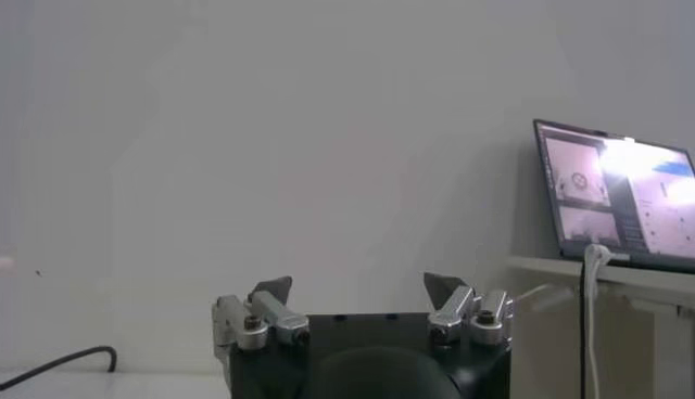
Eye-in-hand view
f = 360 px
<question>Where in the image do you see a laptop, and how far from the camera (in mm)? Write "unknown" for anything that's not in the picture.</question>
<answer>(616, 195), 633 millimeters</answer>
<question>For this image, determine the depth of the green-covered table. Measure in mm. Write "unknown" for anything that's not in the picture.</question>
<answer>unknown</answer>
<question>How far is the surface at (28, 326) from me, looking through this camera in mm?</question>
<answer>around 493 millimeters</answer>
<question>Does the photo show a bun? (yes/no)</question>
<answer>no</answer>
